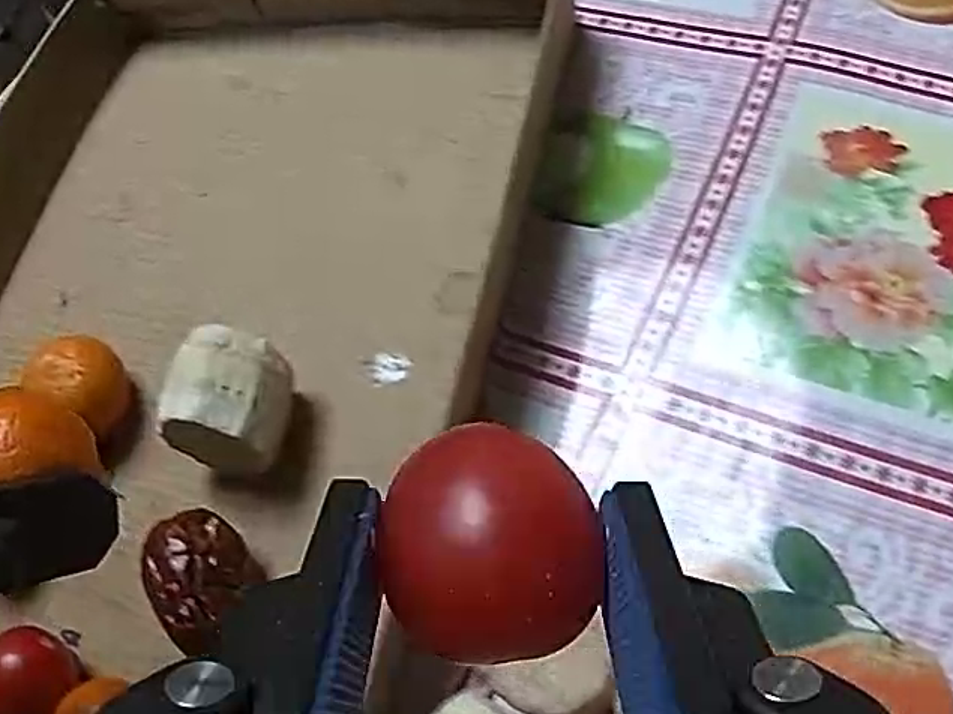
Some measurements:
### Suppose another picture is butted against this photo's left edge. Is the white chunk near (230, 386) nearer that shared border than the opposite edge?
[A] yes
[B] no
[A] yes

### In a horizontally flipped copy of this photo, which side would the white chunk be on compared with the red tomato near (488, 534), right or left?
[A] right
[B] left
[A] right

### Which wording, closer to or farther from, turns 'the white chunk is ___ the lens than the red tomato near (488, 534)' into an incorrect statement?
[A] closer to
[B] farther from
[A] closer to

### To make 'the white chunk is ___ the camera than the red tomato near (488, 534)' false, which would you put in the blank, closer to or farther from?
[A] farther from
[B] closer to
[B] closer to

